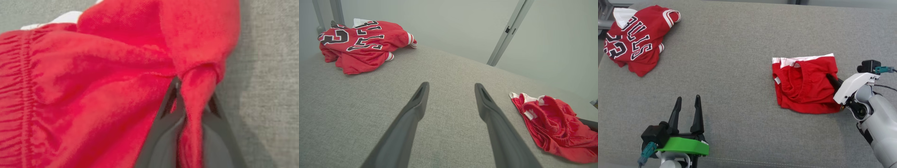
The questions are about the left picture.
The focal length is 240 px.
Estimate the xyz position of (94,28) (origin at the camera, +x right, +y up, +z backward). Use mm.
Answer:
(-29, 30, -127)

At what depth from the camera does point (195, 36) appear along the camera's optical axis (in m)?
0.09

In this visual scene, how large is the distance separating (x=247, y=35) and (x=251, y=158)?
51 millimetres

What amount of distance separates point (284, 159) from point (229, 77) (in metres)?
0.04

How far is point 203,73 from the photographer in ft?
0.28

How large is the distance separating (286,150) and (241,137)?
0.66 inches

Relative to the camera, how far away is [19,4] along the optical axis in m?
0.24

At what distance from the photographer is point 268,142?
0.283 feet

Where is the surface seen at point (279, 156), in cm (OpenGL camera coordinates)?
(4.8, -2.7, -8.4)

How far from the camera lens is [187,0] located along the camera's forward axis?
0.09m

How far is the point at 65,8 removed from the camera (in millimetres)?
187

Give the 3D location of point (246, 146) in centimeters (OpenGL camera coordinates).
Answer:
(3.8, -2.5, -9.1)

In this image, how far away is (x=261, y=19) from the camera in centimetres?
9.6

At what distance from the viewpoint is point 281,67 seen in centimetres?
8.8

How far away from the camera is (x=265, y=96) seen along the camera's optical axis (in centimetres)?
9.0
